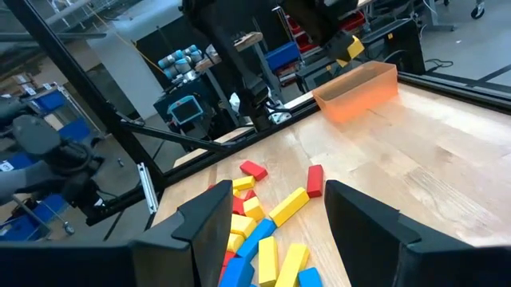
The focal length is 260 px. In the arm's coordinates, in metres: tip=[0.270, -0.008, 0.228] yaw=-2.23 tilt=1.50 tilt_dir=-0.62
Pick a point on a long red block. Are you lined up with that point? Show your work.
Long red block: pixel (251, 194)
Going straight down, the gripper lands: below the picture
Error right in the picture ≈ -0.142 m
Error up in the picture ≈ 0.342 m
Picture right, in the arm's axes = (cos(yaw), sin(yaw)) = (cos(-2.23), sin(-2.23)) = (-0.612, -0.790)
Picture up, in the arm's axes = (-sin(yaw), cos(yaw)) = (0.790, -0.612)
Move = error right · picture right + error up · picture up = -0.142 · (-0.612, -0.790) + 0.342 · (0.790, -0.612) = (0.357, -0.097) m
Goal = tip + move = (0.270, -0.008) + (0.357, -0.097) = (0.627, -0.105) m
Distance to move = √(0.357² + (-0.097)²) = 0.370 m
Lined up (within 0.02 m)? 0.370 ≥ 0.02, so no
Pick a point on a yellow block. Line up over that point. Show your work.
Yellow block: pixel (297, 199)
Going straight down, the gripper lands: below the picture
Error right in the picture ≈ -0.050 m
Error up in the picture ≈ 0.272 m
Picture right, in the arm's axes = (cos(yaw), sin(yaw)) = (cos(-2.23), sin(-2.23)) = (-0.612, -0.790)
Picture up, in the arm's axes = (-sin(yaw), cos(yaw)) = (0.790, -0.612)
Move = error right · picture right + error up · picture up = -0.050 · (-0.612, -0.790) + 0.272 · (0.790, -0.612) = (0.245, -0.127) m
Goal = tip + move = (0.270, -0.008) + (0.245, -0.127) = (0.515, -0.135) m
Distance to move = √(0.245² + (-0.127)²) = 0.276 m
Lined up before the move (within 0.02 m)? 0.276 ≥ 0.02, so no
